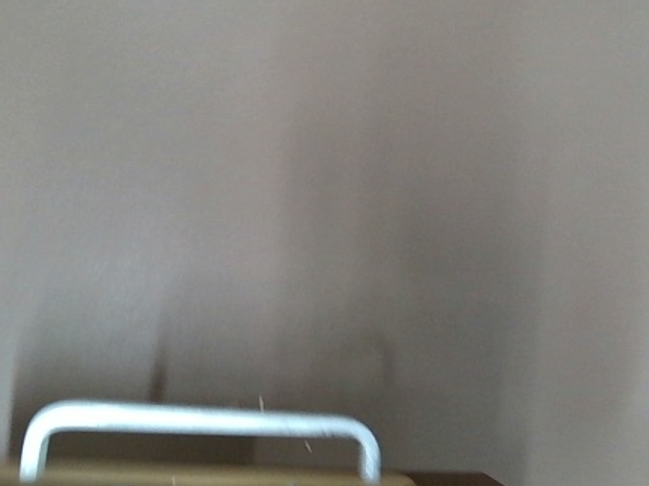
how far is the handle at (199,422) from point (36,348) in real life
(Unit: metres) 0.155 metres
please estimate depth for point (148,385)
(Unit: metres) 0.416 metres
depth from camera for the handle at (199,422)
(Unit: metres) 0.326 metres
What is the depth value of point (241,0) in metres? 0.441 metres
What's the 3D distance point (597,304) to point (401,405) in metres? 0.183 metres
